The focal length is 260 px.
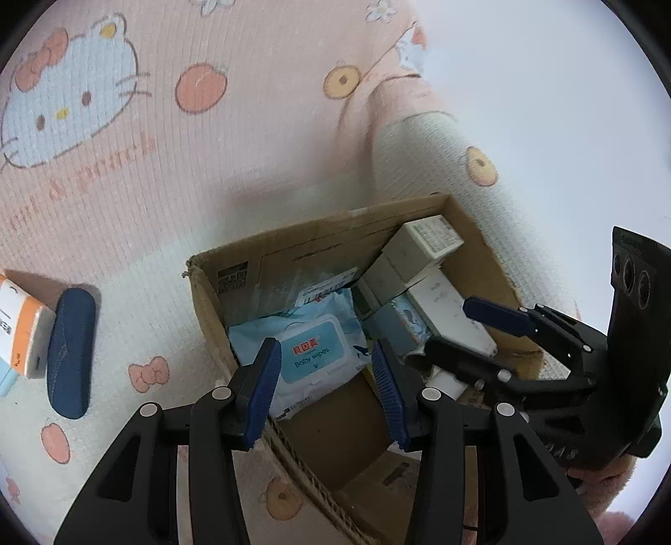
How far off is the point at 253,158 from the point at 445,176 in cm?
25.9

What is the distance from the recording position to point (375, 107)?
0.317m

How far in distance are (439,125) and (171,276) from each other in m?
0.403

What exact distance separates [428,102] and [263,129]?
233mm

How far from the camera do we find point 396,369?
9.2 centimetres

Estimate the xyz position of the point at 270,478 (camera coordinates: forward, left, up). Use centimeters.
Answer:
(23.2, 7.3, -23.2)

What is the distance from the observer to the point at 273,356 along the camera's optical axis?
0.105 meters

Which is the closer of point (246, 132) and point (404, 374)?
point (404, 374)

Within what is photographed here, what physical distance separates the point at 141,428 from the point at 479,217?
0.357m

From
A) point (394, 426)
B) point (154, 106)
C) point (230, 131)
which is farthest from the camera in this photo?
point (230, 131)

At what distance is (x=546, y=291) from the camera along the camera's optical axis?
25.7 cm

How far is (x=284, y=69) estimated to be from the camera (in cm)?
24.6

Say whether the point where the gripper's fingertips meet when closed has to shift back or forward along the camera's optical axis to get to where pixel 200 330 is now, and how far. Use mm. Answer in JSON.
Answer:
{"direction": "forward", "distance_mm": 143}

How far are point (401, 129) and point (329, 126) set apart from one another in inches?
4.28

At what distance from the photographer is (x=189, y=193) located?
27.9cm

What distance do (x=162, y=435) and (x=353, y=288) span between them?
0.251 meters

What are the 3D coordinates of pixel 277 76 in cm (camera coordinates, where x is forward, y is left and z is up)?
(24.8, 7.0, 26.4)

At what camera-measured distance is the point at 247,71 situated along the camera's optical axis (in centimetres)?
22.1

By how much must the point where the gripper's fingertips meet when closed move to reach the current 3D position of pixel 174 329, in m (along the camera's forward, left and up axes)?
(0.130, 0.186, -0.022)

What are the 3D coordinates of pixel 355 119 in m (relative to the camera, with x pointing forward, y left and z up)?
(0.338, -0.034, 0.249)

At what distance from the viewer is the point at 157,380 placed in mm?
231

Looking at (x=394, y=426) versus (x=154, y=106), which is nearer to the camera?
(x=394, y=426)

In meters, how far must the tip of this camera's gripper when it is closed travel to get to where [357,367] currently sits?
0.147

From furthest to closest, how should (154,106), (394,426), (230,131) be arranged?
(230,131), (154,106), (394,426)

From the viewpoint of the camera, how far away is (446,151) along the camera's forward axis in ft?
0.940

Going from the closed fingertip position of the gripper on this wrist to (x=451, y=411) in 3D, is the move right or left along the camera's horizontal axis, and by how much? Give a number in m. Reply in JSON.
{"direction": "right", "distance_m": 0.037}
